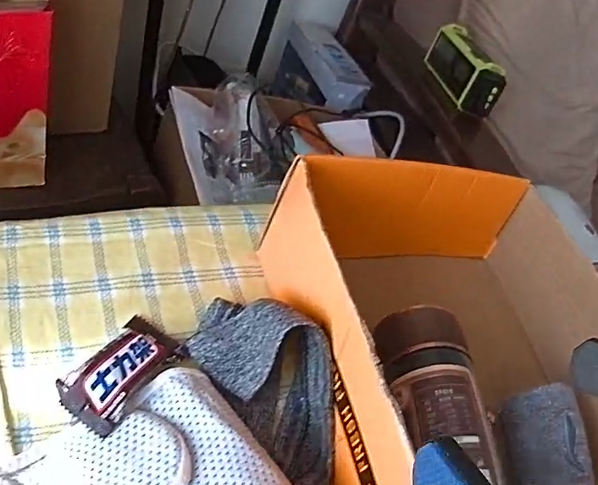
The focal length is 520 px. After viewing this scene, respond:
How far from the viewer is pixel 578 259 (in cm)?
38.6

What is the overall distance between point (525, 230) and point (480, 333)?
0.098 m

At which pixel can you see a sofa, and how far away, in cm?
(580,66), 85.5 cm

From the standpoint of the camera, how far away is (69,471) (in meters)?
0.218

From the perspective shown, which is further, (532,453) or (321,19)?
(321,19)

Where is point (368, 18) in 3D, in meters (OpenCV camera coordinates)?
(0.147, -0.427, 0.940)

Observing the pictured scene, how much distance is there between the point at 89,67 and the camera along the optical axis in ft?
1.875

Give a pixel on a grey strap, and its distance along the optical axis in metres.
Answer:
(267,379), 0.279 metres

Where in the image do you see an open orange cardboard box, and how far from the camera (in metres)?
[318, 286], 0.287 metres

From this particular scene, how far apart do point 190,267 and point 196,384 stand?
103 millimetres

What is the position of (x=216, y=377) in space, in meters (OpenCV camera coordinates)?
(-0.044, 0.073, 0.278)

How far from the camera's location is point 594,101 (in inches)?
33.34

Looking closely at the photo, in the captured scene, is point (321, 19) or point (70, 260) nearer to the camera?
point (70, 260)

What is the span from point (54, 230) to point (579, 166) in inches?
36.97

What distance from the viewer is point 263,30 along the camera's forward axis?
0.928 metres

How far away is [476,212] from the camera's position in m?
0.426

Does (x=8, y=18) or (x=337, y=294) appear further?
(x=8, y=18)

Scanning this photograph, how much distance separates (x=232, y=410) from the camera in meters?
0.262

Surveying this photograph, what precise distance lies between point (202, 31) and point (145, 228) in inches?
27.31

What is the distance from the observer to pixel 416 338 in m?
0.291
